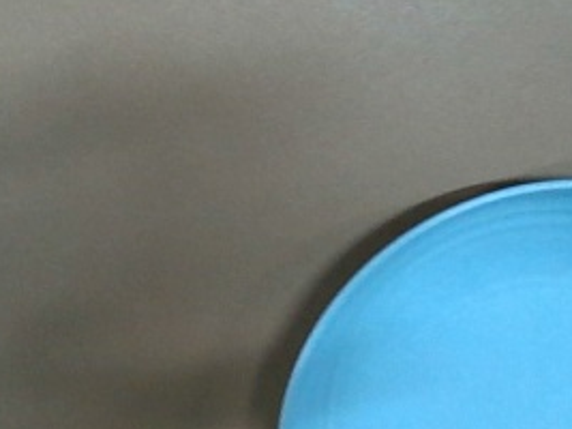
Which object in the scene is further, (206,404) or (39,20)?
(206,404)

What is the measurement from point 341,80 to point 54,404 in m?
0.160

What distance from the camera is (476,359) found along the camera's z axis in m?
0.304

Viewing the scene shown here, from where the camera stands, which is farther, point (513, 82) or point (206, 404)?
point (206, 404)

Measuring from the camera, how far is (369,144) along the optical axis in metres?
0.293

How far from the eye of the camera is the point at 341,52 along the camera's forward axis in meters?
0.287

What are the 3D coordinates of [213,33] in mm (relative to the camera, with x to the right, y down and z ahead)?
(-25, -61, 285)

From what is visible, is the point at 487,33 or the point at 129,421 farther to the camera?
the point at 129,421

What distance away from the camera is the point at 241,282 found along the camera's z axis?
0.989 feet

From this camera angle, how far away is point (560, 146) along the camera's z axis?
294 millimetres

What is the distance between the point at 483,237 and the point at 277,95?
87 mm

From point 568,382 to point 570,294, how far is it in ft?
0.114

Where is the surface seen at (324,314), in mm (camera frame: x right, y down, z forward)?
(13, 33, 275)

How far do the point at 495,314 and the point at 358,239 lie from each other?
0.057 m

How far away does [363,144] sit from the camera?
0.293m

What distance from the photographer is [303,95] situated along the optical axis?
289 millimetres

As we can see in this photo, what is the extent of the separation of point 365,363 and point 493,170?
0.083 m

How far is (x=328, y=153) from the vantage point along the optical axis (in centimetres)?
29.3

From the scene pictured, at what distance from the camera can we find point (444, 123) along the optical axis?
0.957ft

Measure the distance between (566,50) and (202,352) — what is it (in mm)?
168

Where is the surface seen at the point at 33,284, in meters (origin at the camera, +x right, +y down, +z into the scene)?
(-0.092, 0.026, 0.300)
